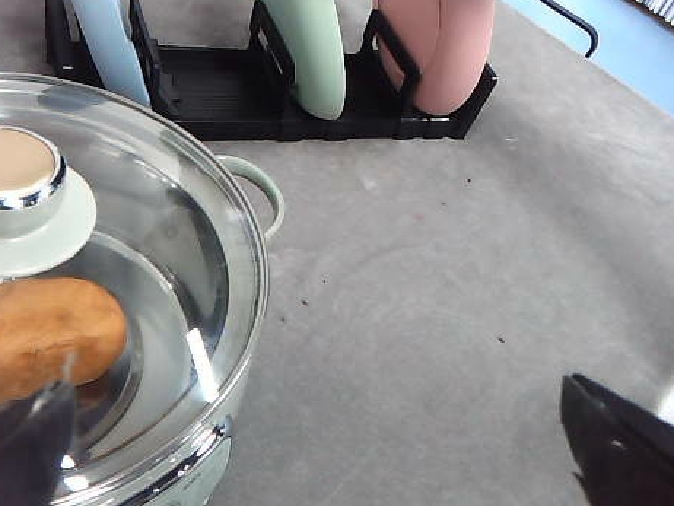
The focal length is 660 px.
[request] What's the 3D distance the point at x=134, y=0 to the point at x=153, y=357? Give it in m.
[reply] The distance of the point at x=134, y=0 from the point at x=153, y=357 is about 0.347 m.
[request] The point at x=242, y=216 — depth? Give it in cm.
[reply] Seen from the camera, the point at x=242, y=216 lies at a depth of 36.7 cm.
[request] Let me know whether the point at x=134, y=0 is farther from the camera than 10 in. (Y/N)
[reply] Y
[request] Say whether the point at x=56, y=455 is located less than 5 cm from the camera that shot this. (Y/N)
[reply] N
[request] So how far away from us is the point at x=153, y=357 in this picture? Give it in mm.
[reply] The range from the camera to the point at x=153, y=357 is 408 mm.
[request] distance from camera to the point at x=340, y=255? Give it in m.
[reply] The camera is separated from the point at x=340, y=255 by 0.558 m.
